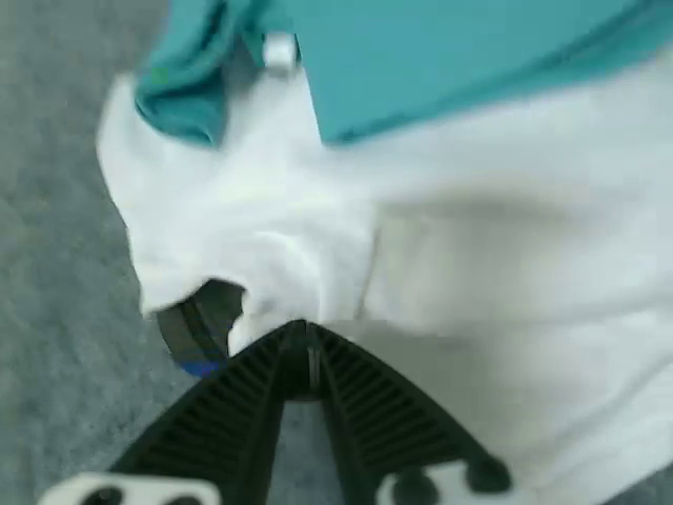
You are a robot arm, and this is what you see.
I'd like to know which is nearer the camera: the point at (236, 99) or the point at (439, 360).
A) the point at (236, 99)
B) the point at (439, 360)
B

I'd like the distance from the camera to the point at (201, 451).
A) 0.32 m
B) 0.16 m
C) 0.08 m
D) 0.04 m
C

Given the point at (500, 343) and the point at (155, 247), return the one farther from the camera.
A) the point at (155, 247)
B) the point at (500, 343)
A

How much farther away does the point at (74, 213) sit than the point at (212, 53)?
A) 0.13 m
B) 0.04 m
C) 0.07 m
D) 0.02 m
C

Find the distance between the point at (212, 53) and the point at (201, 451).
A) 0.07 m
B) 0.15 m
B

